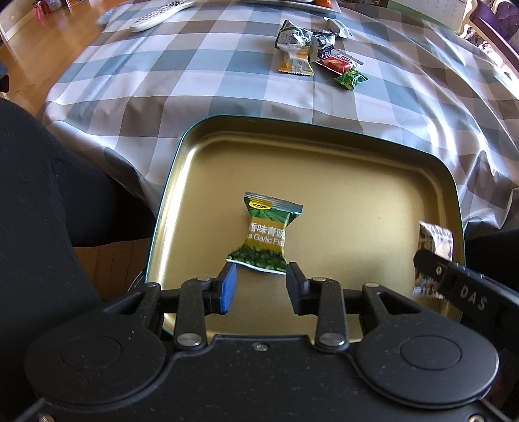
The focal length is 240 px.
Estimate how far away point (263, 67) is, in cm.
31.3
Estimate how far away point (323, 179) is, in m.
0.24
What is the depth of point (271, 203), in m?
0.21
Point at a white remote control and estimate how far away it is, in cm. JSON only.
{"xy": [157, 16], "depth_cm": 34.2}
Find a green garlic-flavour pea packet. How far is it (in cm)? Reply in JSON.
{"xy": [260, 252], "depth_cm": 19.1}
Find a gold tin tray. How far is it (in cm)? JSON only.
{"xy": [365, 191], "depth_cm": 23.9}
